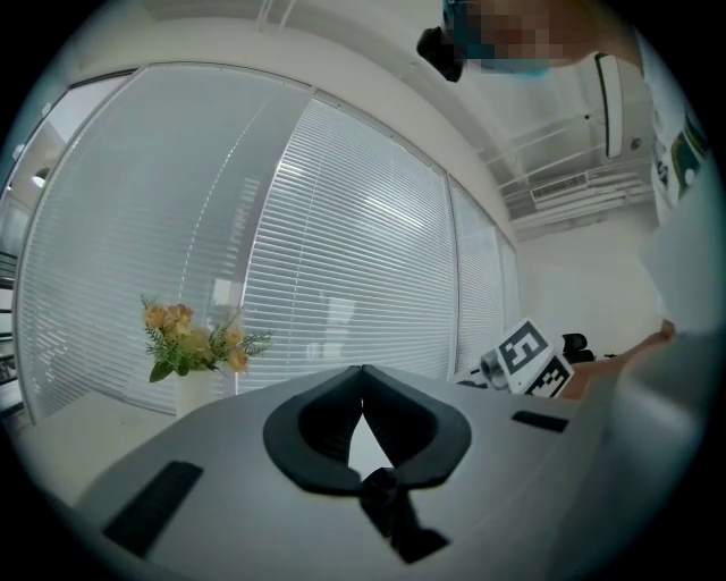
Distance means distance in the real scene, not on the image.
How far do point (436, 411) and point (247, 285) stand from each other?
538 millimetres

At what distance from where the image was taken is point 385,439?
8.1cm

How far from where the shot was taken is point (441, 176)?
111.5 cm

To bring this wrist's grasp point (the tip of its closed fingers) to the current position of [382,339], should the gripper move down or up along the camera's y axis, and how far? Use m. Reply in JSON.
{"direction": "down", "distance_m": 0.149}

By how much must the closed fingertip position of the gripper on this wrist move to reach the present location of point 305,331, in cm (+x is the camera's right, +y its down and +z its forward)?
(-19.1, 8.1, 41.1)

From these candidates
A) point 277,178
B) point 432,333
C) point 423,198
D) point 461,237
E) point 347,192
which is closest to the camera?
point 277,178

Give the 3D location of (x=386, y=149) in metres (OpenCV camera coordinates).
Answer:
(0.133, -0.815, 0.823)

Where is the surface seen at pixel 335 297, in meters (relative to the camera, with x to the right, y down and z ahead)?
(-0.097, 0.028, 0.585)

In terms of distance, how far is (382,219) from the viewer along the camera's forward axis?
0.74 meters

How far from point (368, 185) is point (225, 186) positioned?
0.58 m

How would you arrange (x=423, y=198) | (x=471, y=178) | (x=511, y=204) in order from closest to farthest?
(x=423, y=198) < (x=471, y=178) < (x=511, y=204)

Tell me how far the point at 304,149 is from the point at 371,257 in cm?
54.0

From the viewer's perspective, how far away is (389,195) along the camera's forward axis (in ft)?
2.57

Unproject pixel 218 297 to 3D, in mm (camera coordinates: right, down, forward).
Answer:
(-408, 23, 397)

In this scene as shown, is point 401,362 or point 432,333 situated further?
point 432,333

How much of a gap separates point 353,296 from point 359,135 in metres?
0.86

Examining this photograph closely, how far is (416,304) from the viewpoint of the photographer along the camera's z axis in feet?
2.60

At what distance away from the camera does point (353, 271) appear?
2.078ft

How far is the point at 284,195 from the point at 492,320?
1737 mm

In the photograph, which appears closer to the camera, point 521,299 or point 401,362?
point 401,362

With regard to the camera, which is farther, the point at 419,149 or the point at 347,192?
the point at 419,149

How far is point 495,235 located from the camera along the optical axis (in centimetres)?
159.8

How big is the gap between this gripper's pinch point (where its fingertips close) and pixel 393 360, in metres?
0.64

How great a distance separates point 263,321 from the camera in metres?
0.46

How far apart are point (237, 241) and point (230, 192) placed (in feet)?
0.58

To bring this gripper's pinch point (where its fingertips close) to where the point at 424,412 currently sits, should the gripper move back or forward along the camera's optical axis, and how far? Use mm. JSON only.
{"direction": "back", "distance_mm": 48}

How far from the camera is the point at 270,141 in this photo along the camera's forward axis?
19.59 inches
